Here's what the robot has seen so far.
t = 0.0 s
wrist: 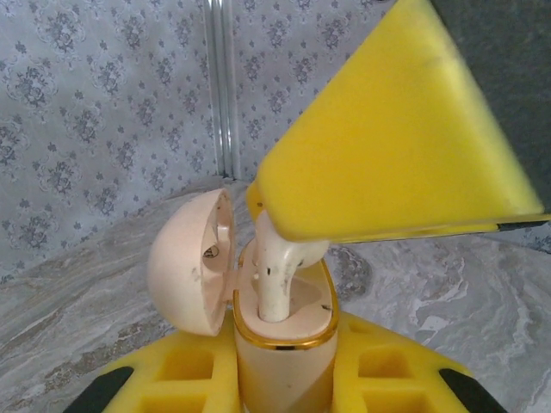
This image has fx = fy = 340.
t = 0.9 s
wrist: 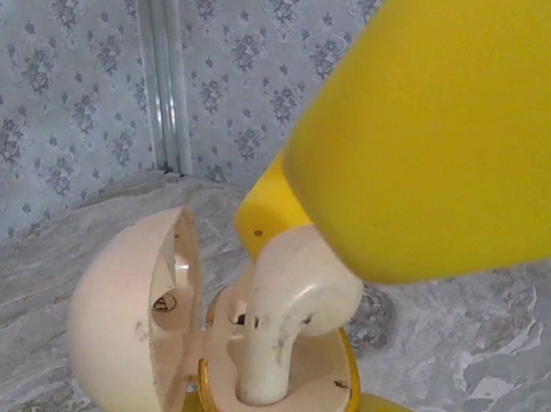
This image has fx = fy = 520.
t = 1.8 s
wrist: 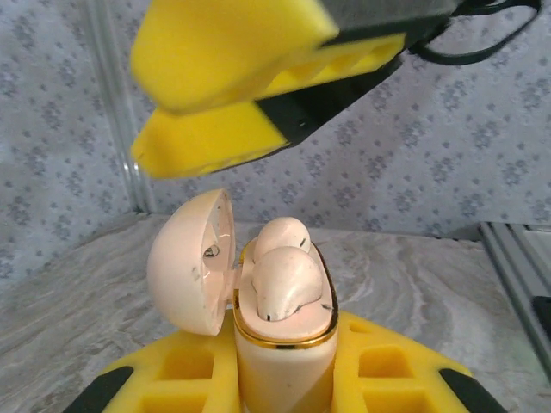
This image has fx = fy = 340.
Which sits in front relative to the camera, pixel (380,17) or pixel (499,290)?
Pixel (380,17) is nearer the lens.
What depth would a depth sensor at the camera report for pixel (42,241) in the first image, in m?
The camera is 0.497 m from pixel (42,241) in the first image.
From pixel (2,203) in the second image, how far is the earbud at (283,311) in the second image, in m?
They're about 0.609 m apart.
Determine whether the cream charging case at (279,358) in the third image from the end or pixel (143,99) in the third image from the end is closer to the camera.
The cream charging case at (279,358) in the third image from the end, it seems.
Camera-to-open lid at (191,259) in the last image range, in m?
It's roughly 0.059 m from the lens.
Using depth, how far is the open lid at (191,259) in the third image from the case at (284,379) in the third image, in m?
~0.028 m
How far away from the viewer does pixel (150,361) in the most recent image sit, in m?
I'd say 0.062 m.
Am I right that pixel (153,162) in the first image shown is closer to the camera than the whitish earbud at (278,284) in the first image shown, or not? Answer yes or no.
no
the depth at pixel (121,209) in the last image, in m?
0.769 m from the camera.
